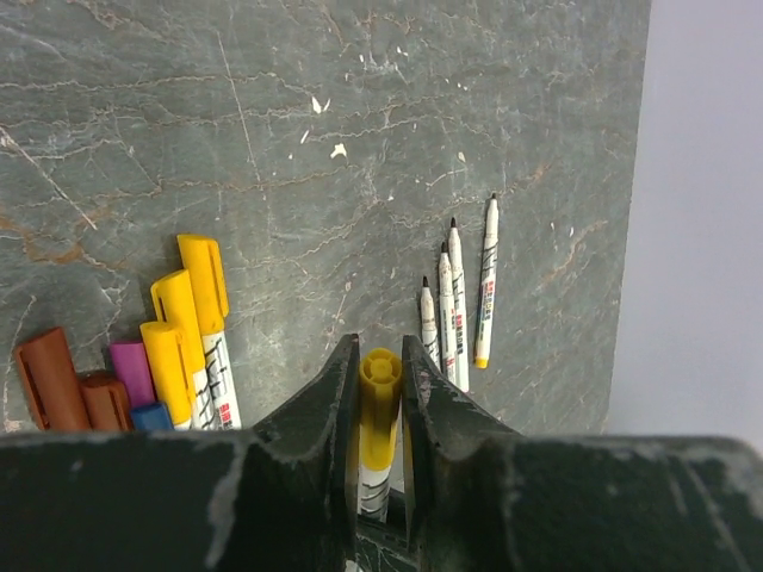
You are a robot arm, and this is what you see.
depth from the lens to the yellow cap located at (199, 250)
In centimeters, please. 18.5cm
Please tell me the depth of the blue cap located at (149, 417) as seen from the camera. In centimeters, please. 16.7cm
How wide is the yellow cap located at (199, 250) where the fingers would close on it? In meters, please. 0.013m
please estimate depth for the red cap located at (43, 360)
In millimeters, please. 151mm
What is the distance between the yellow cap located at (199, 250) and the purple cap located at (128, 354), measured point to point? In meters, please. 0.047m
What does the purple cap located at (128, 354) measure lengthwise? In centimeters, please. 2.5cm
